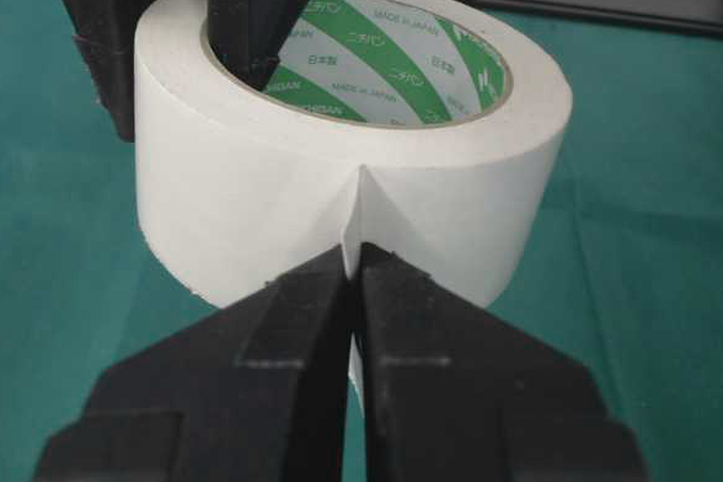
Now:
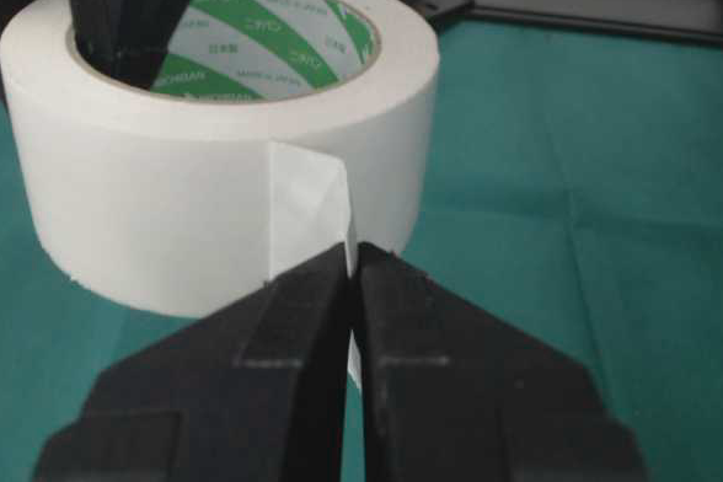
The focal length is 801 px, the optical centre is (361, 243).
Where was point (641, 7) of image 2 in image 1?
out of view
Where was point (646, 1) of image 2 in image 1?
out of view
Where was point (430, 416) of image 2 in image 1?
on the gripper
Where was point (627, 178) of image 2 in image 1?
[633, 169]
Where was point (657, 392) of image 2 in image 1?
[663, 383]
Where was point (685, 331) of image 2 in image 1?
[691, 322]
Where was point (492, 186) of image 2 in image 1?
hidden
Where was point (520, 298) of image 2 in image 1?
[527, 288]
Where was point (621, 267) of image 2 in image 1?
[627, 258]
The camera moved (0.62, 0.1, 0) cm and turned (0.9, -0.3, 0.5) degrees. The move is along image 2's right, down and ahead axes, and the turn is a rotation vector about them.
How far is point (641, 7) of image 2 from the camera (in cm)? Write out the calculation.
Match in image 1: out of view, so can't triangulate
Depth ≈ 68.3 cm
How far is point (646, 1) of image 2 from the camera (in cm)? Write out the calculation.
Match in image 1: out of view, so can't triangulate
Depth ≈ 69.2 cm
